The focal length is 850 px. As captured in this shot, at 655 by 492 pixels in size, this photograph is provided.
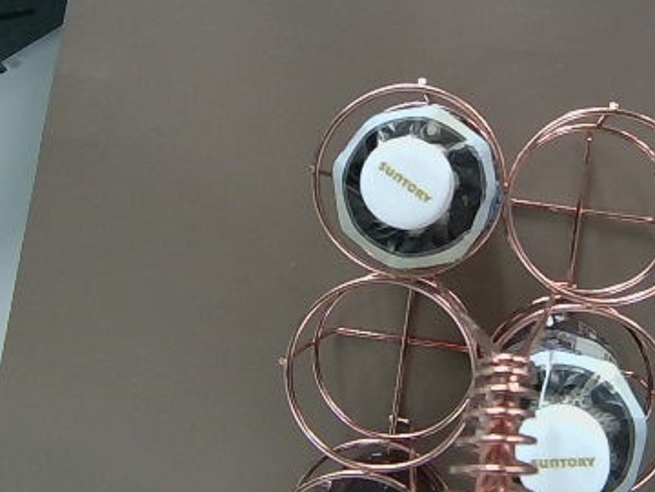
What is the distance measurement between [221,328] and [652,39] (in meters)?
0.301

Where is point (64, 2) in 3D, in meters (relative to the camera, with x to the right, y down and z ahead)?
(-0.172, -0.160, 0.569)

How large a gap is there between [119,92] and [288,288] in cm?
15.6

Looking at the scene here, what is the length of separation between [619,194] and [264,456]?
255 mm

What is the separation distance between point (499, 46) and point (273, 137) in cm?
14.2

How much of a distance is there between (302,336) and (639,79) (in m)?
0.244

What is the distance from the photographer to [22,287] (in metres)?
0.530

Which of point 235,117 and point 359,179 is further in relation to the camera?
point 235,117

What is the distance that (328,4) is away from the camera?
0.496m

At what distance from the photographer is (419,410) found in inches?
19.26

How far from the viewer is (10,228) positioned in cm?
63.5

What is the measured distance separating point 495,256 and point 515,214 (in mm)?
27

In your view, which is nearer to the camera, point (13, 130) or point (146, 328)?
point (146, 328)

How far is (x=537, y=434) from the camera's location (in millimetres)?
270

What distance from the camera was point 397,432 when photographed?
1.612 feet

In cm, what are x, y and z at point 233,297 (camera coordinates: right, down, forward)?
(-5.4, 3.0, 50.8)

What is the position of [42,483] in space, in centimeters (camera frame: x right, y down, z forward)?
(-16.7, 14.0, 53.0)

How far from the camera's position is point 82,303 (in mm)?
524

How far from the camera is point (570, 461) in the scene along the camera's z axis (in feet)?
0.871

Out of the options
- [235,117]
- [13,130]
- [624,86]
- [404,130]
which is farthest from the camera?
[13,130]

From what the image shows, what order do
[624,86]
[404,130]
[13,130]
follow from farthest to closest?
[13,130] > [624,86] > [404,130]

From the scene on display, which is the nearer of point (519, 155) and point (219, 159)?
point (519, 155)

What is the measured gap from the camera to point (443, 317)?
48.6cm
